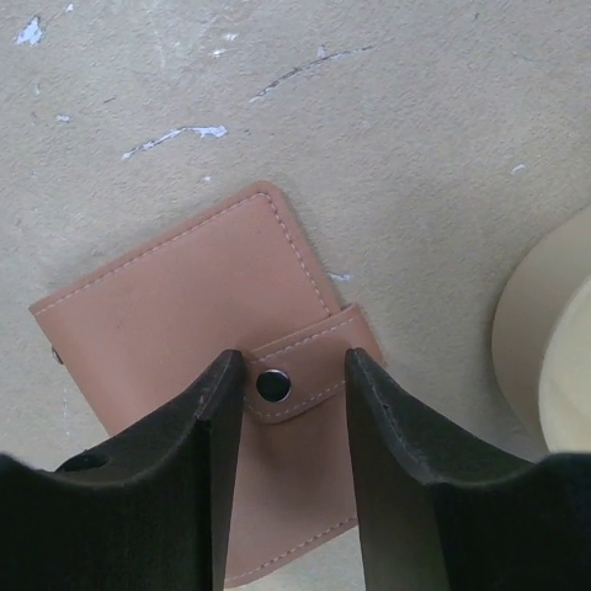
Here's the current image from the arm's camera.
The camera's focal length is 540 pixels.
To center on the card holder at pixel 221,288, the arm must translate left.
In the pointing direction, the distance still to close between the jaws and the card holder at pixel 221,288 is 1.6cm.
